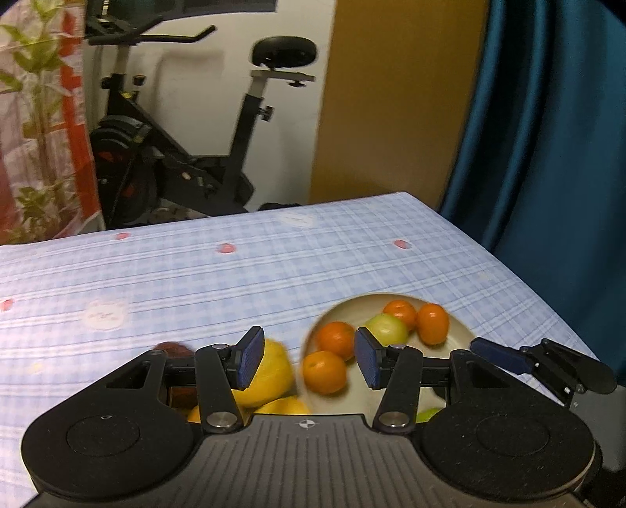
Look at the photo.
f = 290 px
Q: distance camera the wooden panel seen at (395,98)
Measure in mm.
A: 519 mm
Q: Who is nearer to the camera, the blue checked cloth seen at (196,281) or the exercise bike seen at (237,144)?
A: the blue checked cloth
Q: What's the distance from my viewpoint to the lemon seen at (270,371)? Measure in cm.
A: 20.5 cm
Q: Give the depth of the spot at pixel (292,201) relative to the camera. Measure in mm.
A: 1375 mm
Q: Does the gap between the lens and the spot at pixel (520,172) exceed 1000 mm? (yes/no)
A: no
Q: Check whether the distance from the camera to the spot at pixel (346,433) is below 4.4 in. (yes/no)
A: yes
